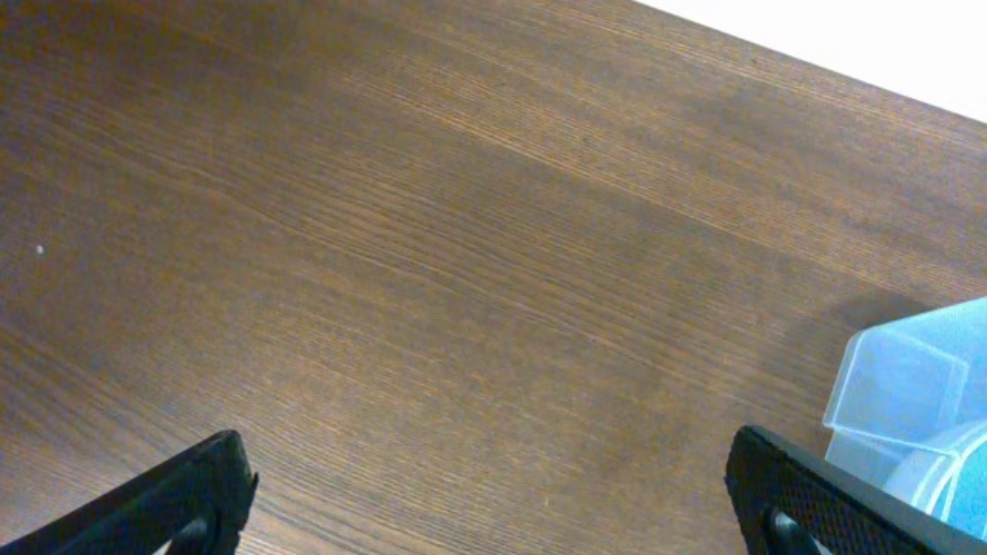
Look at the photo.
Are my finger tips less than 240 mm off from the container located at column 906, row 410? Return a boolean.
False
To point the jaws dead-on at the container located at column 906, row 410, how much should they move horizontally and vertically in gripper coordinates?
253 mm to the right, then 135 mm down
